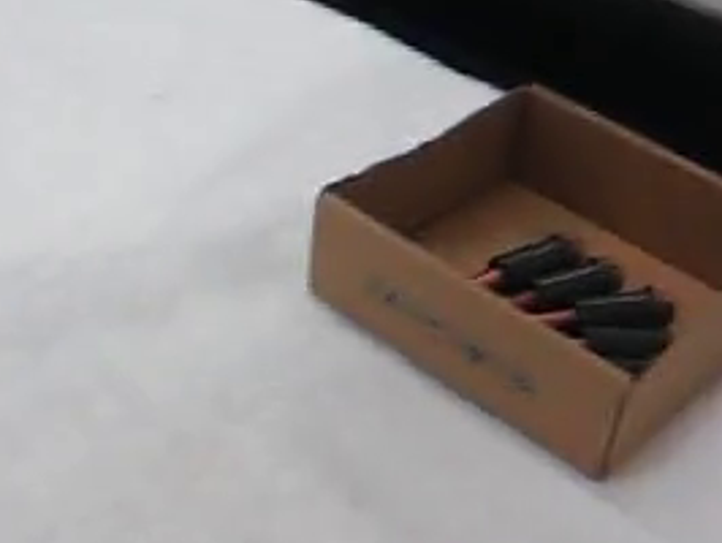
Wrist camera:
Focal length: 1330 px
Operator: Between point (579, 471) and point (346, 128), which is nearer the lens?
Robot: point (579, 471)
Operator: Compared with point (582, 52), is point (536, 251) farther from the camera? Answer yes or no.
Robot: no
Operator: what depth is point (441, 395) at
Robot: approximately 48.8 cm
